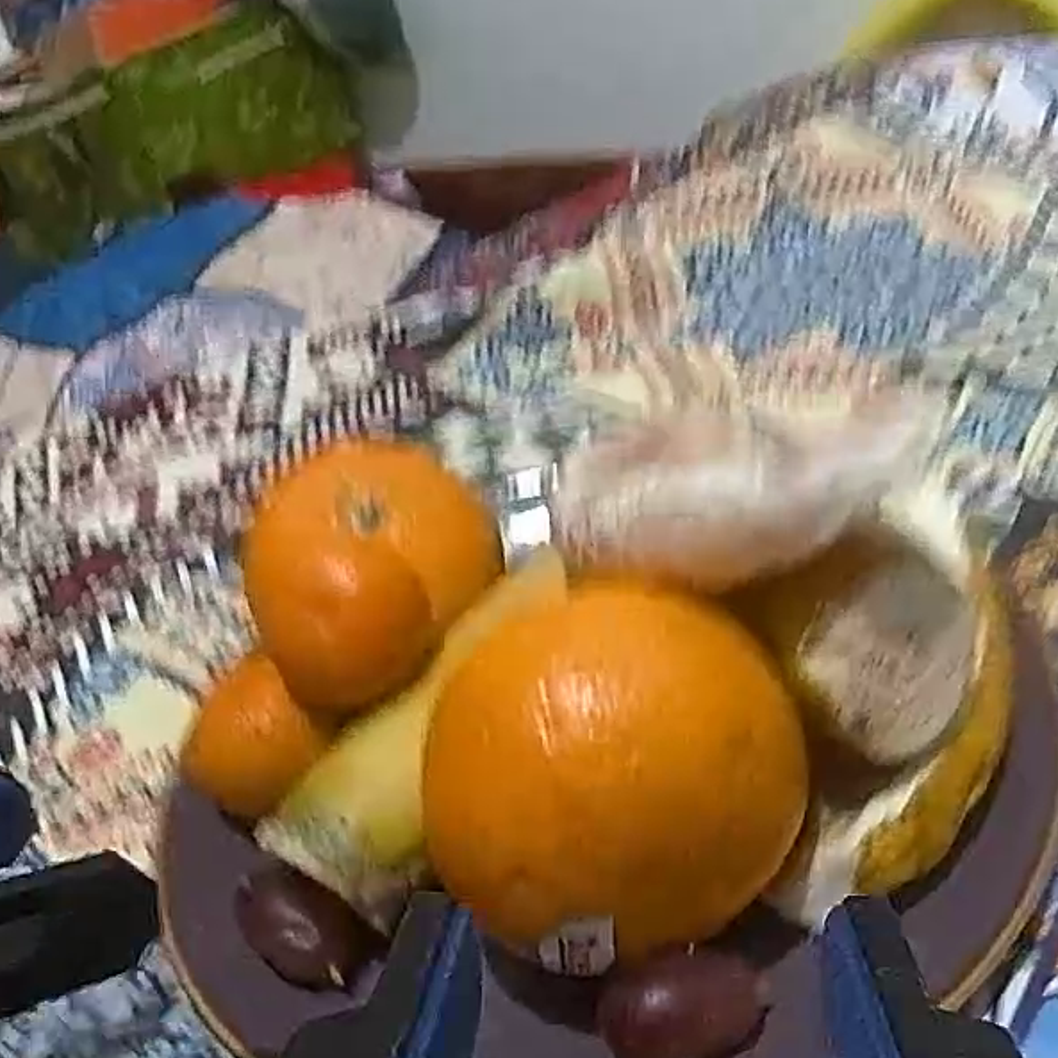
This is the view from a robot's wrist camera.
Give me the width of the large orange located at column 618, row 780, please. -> 6.2 cm.
